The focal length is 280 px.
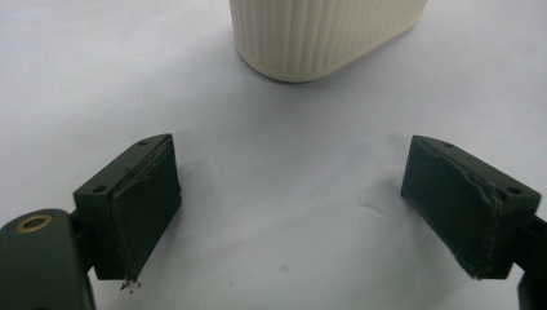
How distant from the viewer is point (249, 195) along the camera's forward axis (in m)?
0.102

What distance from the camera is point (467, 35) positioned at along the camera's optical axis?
13.7 cm

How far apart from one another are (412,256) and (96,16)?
0.574 feet

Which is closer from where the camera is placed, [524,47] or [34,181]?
[34,181]

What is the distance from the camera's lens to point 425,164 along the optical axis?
3.24 inches

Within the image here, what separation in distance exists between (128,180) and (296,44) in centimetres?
7.3

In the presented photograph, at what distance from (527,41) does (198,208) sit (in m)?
0.171

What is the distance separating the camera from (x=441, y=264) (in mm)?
94

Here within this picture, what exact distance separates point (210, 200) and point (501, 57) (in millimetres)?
148

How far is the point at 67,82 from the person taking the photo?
121 millimetres

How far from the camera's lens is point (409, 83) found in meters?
0.124

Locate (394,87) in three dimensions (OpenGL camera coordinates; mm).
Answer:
(53, 30, -123)

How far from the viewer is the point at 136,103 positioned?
4.61 inches

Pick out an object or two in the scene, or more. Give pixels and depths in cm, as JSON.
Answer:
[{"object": "cream pump bottle", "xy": [316, 32], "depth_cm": 10.0}]

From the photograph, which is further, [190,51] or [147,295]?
[190,51]

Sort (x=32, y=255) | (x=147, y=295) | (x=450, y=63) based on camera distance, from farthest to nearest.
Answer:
(x=450, y=63) → (x=147, y=295) → (x=32, y=255)

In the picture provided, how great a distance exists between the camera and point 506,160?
11.0 cm

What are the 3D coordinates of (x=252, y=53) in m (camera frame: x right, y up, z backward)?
(-0.009, 0.042, -0.115)
